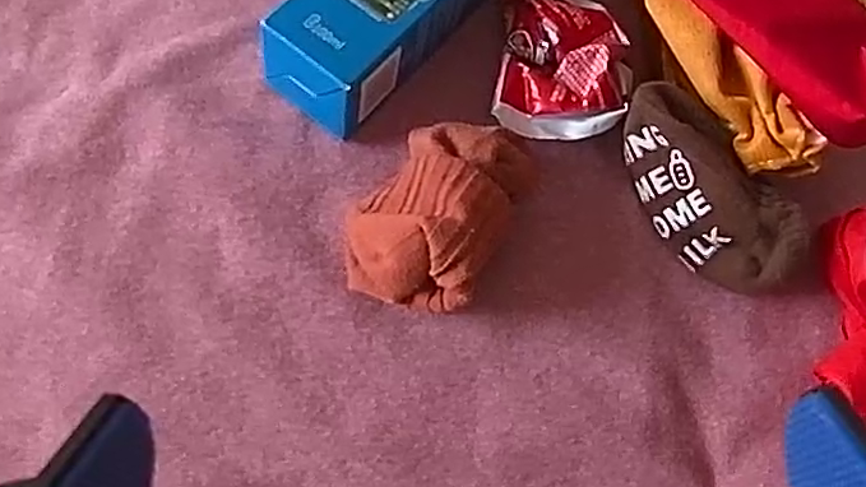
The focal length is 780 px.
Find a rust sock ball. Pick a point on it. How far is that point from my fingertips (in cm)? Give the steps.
Where the fingertips would meet: at (469, 385), depth ≈ 13.1 cm
Rust sock ball: at (438, 219), depth ≈ 25.9 cm
Ahead = object depth - fingertip depth = 25.9 - 13.1 = 12.8 cm
Right of the fingertips ≈ -1.1 cm
Down from the fingertips ≈ -2.2 cm
Distance = √(ahead² + right² + down²) = √(12.8² + (-1.1)² + (-2.2)²) = 13.0 cm
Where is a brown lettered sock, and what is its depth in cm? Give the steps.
Position in the image: (705, 207)
Edges: (627, 120), (787, 278)
Span in the image = √((787 - 627)² + (278 - 120)²) = 225 px
Physical span ≈ 9.1 cm
Depth = focal length · physical span / span in the image = 780 · 9.1 / 225 = 31.5 cm
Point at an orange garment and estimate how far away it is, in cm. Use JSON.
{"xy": [705, 73], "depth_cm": 30.6}
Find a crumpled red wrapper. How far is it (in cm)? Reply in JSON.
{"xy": [559, 73], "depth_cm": 31.9}
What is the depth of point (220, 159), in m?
0.302
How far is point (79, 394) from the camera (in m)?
0.259
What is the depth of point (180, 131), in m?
0.304
